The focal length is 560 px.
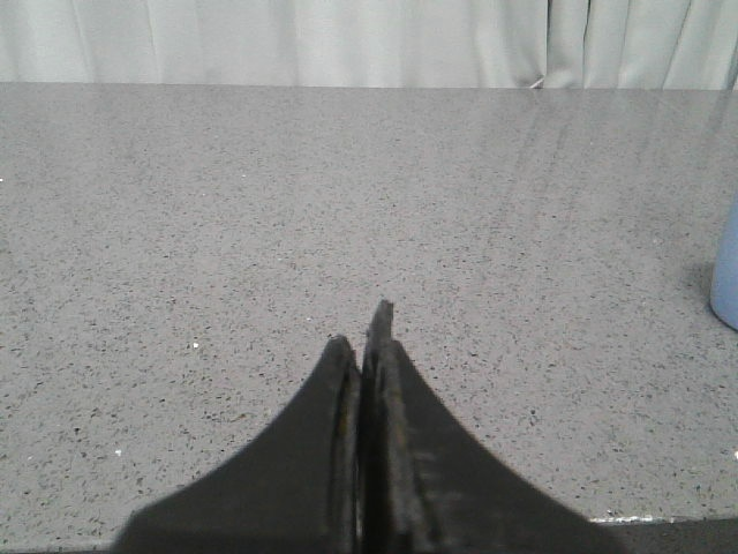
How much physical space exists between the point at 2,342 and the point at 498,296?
320 mm

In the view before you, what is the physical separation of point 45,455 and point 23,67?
651 millimetres

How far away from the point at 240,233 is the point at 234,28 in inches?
15.47

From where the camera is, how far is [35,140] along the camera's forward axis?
60.3cm

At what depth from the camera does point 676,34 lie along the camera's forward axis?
0.778 metres

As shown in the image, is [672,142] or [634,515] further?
[672,142]

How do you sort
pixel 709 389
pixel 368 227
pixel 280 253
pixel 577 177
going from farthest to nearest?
1. pixel 577 177
2. pixel 368 227
3. pixel 280 253
4. pixel 709 389

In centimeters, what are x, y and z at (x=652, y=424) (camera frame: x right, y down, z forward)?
(15.3, 9.4, 31.0)

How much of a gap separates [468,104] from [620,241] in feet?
1.102

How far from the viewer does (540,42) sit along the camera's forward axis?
0.769 metres

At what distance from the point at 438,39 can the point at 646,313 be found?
0.505 metres

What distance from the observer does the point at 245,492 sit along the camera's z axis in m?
0.061

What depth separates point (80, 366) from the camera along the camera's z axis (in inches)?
13.10

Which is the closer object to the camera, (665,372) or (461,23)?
(665,372)

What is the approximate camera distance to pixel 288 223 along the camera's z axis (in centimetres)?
47.5

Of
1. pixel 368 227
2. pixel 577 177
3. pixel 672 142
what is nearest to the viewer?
pixel 368 227

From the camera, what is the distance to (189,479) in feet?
0.899

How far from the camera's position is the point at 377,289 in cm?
40.3

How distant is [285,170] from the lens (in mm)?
559

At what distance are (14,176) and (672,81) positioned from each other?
2.736 ft

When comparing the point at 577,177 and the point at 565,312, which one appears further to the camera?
the point at 577,177

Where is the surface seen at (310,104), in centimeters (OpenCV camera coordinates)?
(-7.6, -18.7, 72.3)

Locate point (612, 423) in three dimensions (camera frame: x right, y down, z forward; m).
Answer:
(0.132, 0.093, 0.309)
